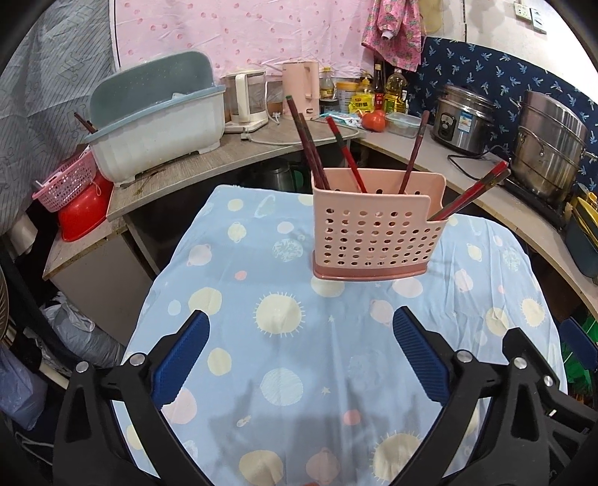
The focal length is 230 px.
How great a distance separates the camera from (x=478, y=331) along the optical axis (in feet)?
0.793

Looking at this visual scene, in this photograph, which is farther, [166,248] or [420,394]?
[166,248]

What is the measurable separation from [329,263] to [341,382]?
163 mm

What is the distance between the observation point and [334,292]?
0.318 metres

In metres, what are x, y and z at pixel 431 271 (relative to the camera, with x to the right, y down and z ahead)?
(0.218, 0.047, 0.332)

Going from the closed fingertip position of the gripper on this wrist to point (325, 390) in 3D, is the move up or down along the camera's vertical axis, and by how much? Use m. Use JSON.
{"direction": "down", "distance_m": 0.131}

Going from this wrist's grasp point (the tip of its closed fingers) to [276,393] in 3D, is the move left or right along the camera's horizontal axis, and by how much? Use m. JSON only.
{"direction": "left", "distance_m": 0.025}

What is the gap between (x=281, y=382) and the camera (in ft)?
0.750

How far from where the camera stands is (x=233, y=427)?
0.602 ft

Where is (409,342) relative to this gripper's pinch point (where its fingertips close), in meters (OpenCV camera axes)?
(0.049, 0.009, -0.043)

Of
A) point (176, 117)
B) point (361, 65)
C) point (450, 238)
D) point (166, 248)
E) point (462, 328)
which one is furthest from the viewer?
point (361, 65)

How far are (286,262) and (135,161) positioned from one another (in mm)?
483

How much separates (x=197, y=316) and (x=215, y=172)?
1.589ft

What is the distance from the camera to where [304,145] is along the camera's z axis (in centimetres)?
25.1

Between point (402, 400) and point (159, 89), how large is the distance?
3.079 ft

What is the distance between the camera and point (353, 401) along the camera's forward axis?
0.206m

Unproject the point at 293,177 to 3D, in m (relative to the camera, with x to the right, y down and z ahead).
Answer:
(-0.022, -0.242, 0.829)

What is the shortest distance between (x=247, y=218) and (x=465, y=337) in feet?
1.407

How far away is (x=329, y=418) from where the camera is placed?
0.637ft

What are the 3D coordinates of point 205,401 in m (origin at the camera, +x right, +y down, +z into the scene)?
(-0.109, 0.183, 0.203)

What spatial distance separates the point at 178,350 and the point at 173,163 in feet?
2.063

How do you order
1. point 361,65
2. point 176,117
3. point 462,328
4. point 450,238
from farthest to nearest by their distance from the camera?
1. point 361,65
2. point 176,117
3. point 450,238
4. point 462,328

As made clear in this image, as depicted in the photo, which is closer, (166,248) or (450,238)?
(450,238)

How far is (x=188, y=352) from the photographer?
82 mm

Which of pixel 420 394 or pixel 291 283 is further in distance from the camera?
pixel 291 283

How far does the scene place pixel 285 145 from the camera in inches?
23.20

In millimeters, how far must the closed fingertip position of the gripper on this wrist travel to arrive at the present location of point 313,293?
193
